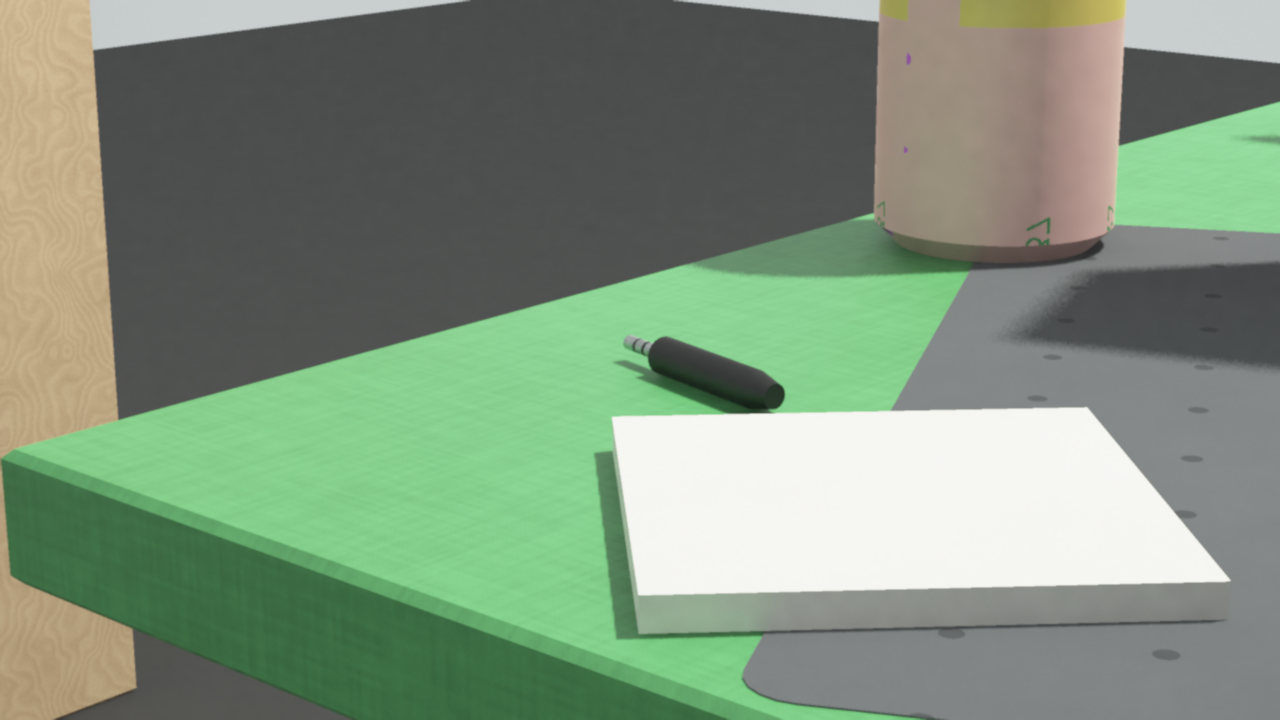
> depth from camera for the plug at [709, 372]
Measure in m.
0.501 metres
> Range to the spot at pixel [760, 609]? Measure in m.
0.375 metres
> Which has the lower depth value, the spot at pixel [307, 421] or the tile at [898, 523]?
the tile at [898, 523]
> The spot at pixel [155, 530]: less than 0.2 metres from camera?
nope
